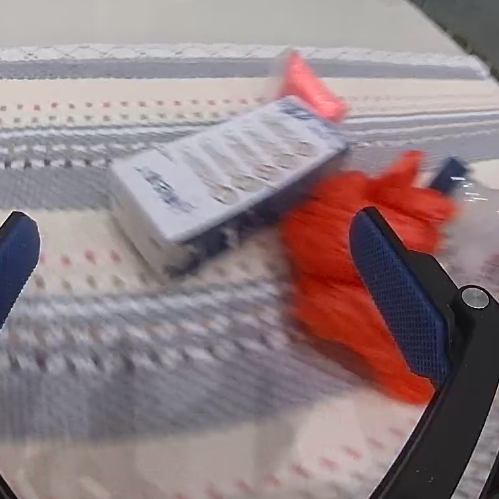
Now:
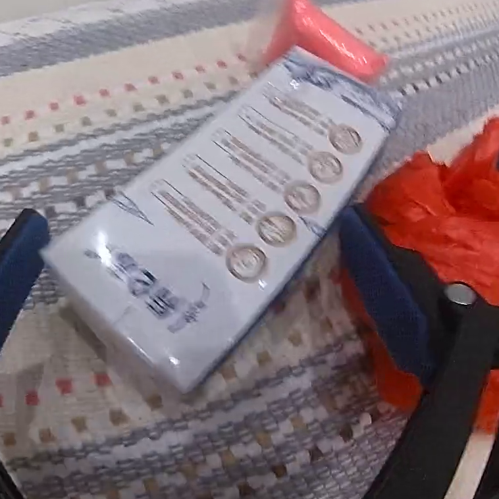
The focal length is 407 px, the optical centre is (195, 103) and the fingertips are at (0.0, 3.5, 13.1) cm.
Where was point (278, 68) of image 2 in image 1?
[273, 104]
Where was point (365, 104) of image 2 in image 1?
[325, 133]
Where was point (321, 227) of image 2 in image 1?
[274, 189]
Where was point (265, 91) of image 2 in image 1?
[261, 115]
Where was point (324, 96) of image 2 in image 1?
[298, 124]
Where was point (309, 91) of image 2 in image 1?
[288, 120]
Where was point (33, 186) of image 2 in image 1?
[100, 146]
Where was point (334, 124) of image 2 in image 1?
[299, 140]
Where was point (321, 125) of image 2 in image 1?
[289, 139]
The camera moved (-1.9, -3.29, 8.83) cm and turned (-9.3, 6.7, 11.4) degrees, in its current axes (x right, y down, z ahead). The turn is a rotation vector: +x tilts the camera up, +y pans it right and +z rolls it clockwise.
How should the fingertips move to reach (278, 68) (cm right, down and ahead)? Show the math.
Same point in image 1: (273, 104)
Lens distortion: small
With the camera's turn undone = (273, 104) rotated by (9.3, -6.7, -11.4) degrees = (218, 27)
Shift in x = 218 - 278 = -60 px
Pixels from centre = 218 - 195 = 23 px
Depth = (focal length * move right - pixels from centre * move ahead) / shift = (407 * (-1.9) - 23 * 8.83) / (-60) = (-773.3 - 203.09) / (-60) = -976.39 / (-60) = 16.3 cm
Right of the camera = (x - centre x) * depth / focal length = (278 - 195) * 16.3 / 407 = 3.3 cm
Down from the camera = (y - centre y) * depth / focal length = (68 - 103) * 16.3 / 407 = -1.4 cm
From the fingertips = (right, down, depth) - fingertips = (3.3, -1.4, 16.3) - (0.0, 3.5, 13.1) = (3.3, -4.9, 3.2) cm
If I closed now, would that point be between the fingertips? no
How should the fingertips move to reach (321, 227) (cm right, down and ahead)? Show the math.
Same point in image 1: (274, 189)
Lens distortion: large, but it mostly cancels out here
With the camera's turn undone = (274, 189) rotated by (9.3, -6.7, -11.4) degrees = (233, 109)
Shift in y = 109 - 227 = -118 px
Pixels from centre = 109 - 103 = 6 px
Depth = (focal length * move down - pixels from centre * move ahead) / shift = (407 * (-3.29) - 6 * 8.83) / (-118) = (-1339.03 - 52.98) / (-118) = -1392.01 / (-118) = 11.8 cm
Right of the camera ≈ 3.9 cm
Down from the camera ≈ 3.9 cm
From the fingertips = (right, down, depth) - fingertips = (3.9, 3.9, 11.8) - (0.0, 3.5, 13.1) = (3.9, 0.4, -1.3) cm
If I closed now, would that point be between the fingertips? maybe
